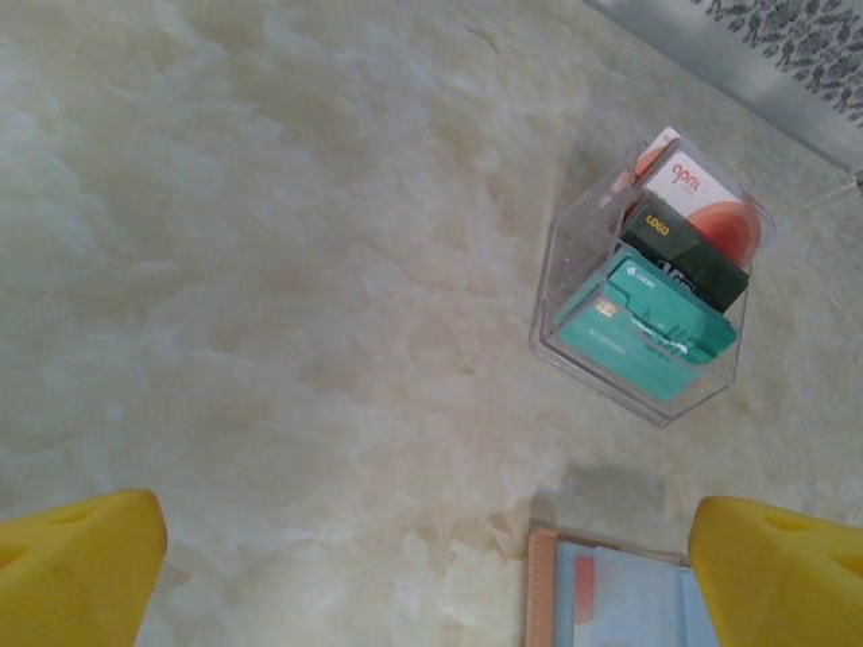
[request] Quick one: fingertip distance to the teal card at (634, 330)?
[reply] Distance is 221mm.
[request] how far to the white-and-orange card at (701, 196) from the fingertips
[reply] That's about 266mm.
[request] How much further along its pointing direction must the tool tip go to reach the level of the dark green card at (681, 250)?
[reply] 207mm forward.
[request] Operator check: the dark green card at (681, 250) left or right of TCP?
[reply] Confirmed: right.
